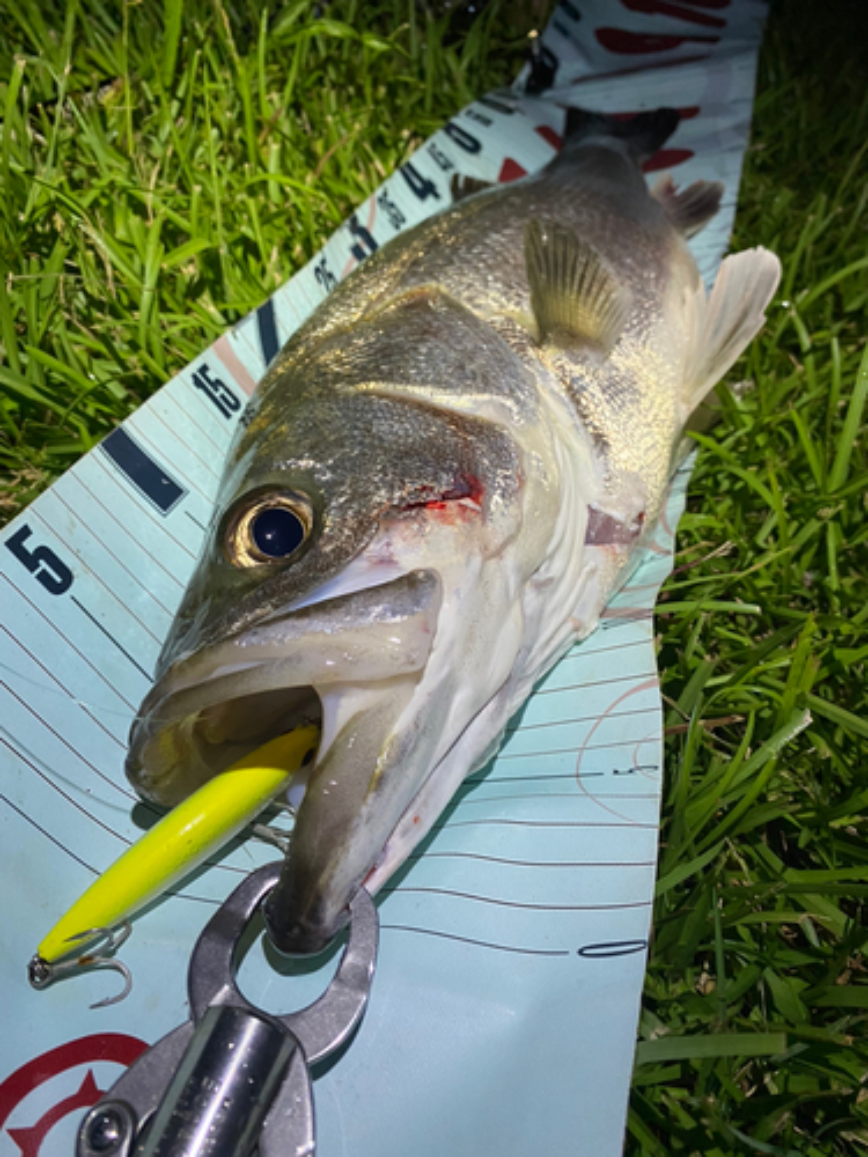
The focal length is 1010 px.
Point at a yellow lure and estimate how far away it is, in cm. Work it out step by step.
Location: (181, 841)
Edges: (40, 959), (318, 730)
Size in pixels = √((318 − 40)² + (959 − 730)²) = 360 px
Real size ≈ 8.0 cm
Distance = focal length × real size ÷ size in pixels = 1010 × 8.0 ÷ 360 = 22.4 cm
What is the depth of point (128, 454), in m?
0.310
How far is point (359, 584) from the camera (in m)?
0.221
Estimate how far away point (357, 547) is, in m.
0.226
